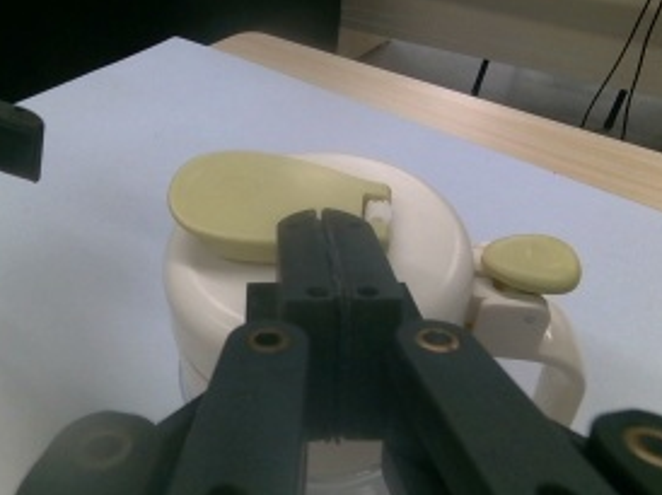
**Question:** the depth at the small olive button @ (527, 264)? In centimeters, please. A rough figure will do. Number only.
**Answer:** 12

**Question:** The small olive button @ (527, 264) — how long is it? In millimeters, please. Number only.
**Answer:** 22

